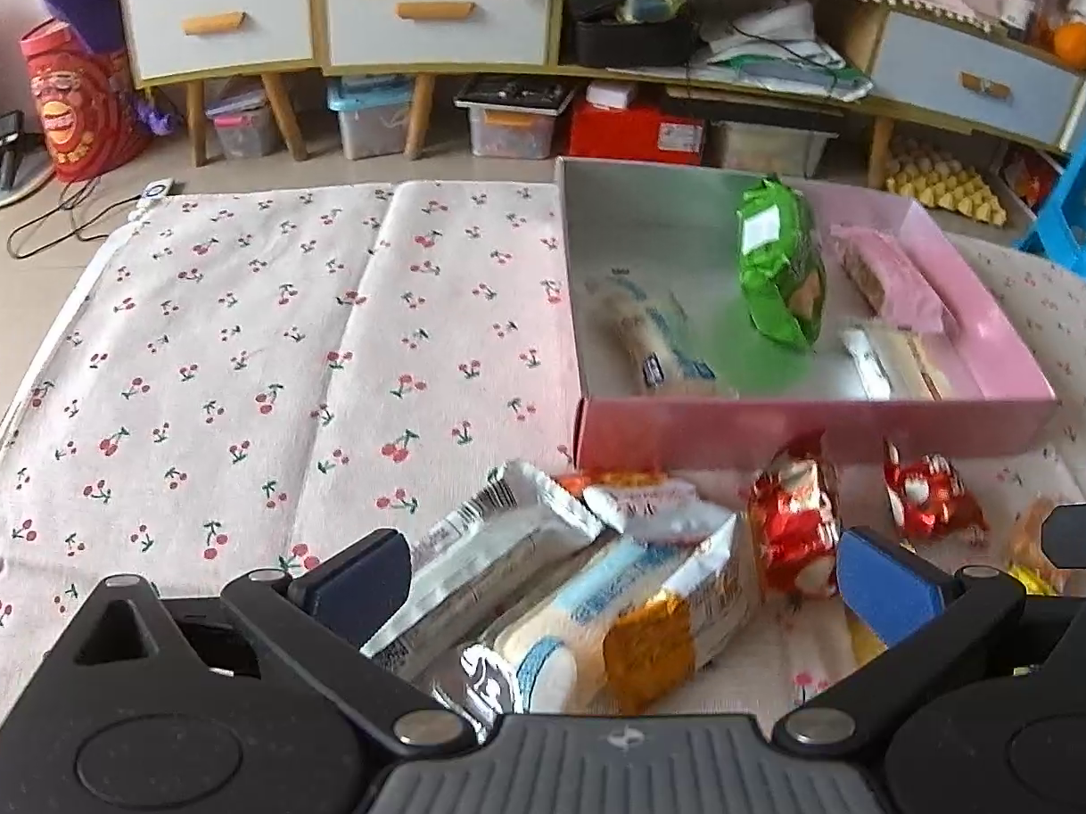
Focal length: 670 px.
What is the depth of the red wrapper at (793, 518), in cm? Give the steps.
True size ≈ 6.0 cm
Opposite edges: (788, 444), (800, 595)
Size in the image = √((800 − 788)² + (595 − 444)²) = 151 px
Depth = focal length × true size / size in the image = 670 × 6.0 / 151 = 26.6 cm
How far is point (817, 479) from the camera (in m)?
0.25
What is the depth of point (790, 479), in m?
0.26
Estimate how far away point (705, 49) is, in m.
1.00
